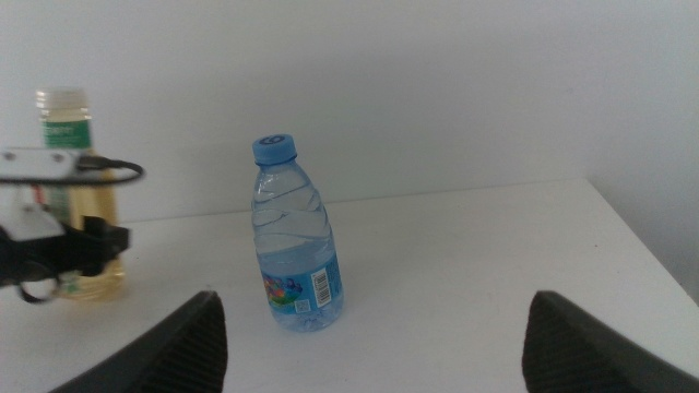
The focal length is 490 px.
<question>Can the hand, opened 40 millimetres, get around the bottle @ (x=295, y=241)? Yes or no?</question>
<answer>No</answer>
